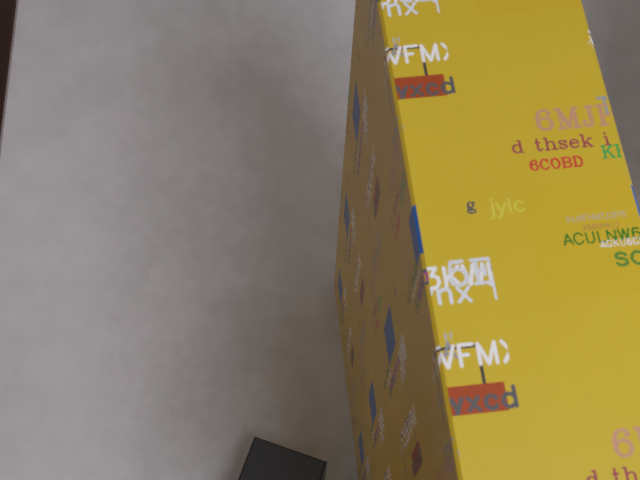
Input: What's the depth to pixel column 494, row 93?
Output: The camera is 9.4 inches from pixel column 494, row 93.
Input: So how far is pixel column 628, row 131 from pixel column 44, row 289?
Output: The distance is about 13.5 inches.
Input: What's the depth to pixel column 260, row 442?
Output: I'd say 17.5 inches.
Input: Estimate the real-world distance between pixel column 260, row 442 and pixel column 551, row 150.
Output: Around 10.0 inches.
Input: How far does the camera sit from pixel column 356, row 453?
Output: Roughly 18.5 inches.
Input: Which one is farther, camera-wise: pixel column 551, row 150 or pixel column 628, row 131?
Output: Pixel column 628, row 131 is further away.
